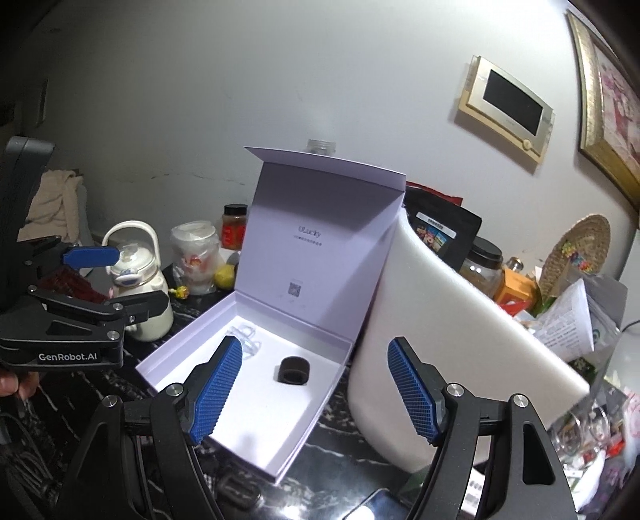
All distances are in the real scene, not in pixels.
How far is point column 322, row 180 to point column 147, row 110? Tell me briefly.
approx 0.682 meters
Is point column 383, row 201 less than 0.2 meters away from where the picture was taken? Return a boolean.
False
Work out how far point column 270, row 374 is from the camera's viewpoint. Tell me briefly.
About 0.344 meters from the camera.
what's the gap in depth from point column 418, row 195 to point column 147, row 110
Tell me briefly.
About 0.162 meters further away.
